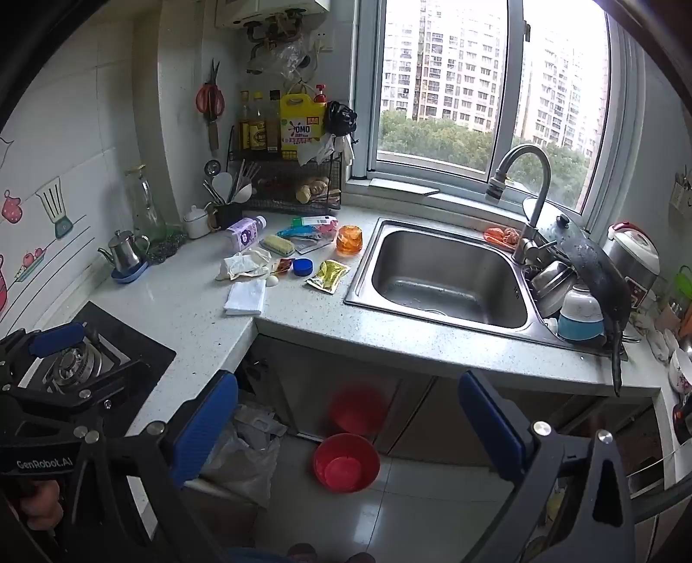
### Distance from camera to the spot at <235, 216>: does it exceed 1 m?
No

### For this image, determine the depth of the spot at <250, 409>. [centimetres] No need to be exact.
73 cm

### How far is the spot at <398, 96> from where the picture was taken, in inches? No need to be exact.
27 in

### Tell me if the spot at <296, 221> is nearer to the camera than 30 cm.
No

